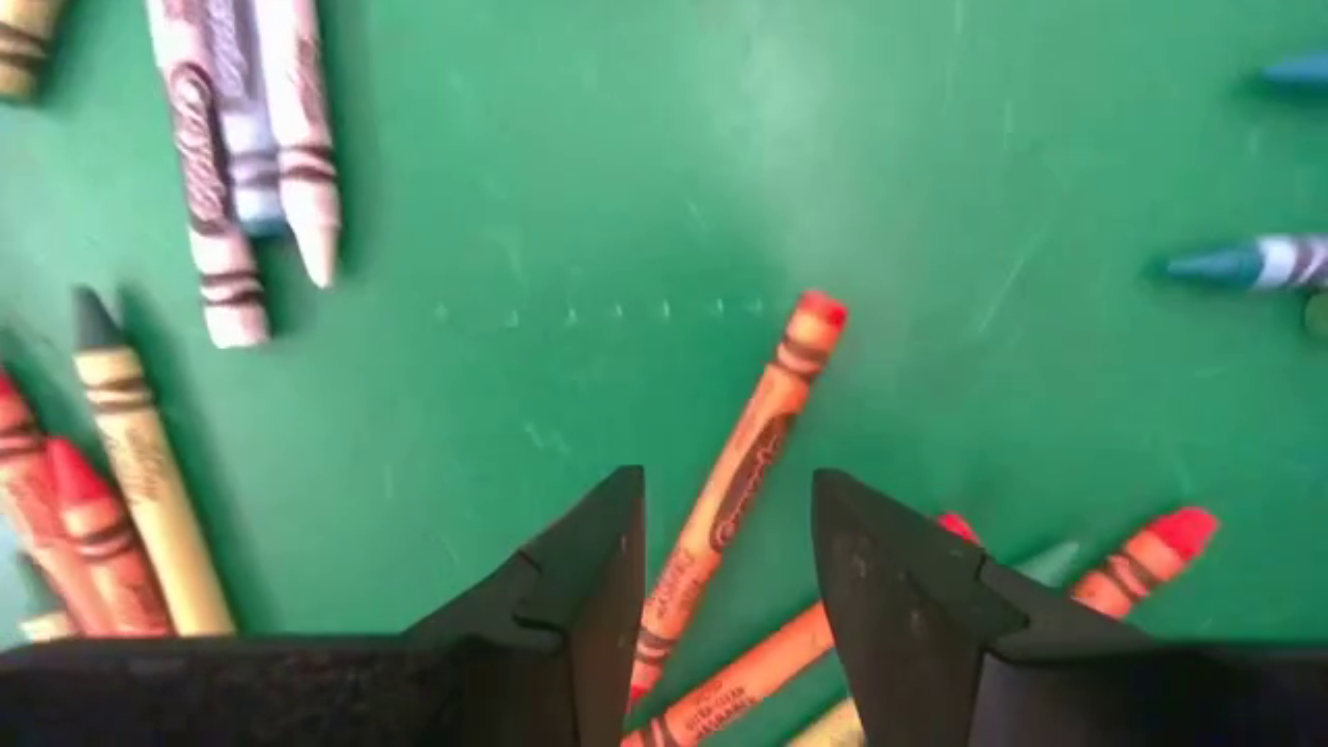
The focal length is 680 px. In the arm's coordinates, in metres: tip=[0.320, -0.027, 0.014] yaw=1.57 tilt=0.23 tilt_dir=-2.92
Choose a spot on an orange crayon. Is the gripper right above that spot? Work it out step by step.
Orange crayon: pixel (741, 482)
Spot straight below the gripper: (729, 476)
Error right in the picture ≈ 0.002 m
Error up in the picture ≈ -0.001 m
Picture right, in the arm's axes = (cos(yaw), sin(yaw)) = (cos(1.57), sin(1.57)) = (0.001, 1.000)
Picture up, in the arm's axes = (-sin(yaw), cos(yaw)) = (-1.000, 0.001)
Move = error right × picture right + error up × picture up = 0.002 × (0.001, 1.000) + (-0.001) × (-1.000, 0.001) = (0.001, 0.002) m
Goal = tip + move = (0.320, -0.027) + (0.001, 0.002) = (0.321, -0.025) m
Length of the move = √(0.001² + 0.002²) = 0.002 m
Lined up (within 0.02 m)? 0.002 < 0.02, so yes
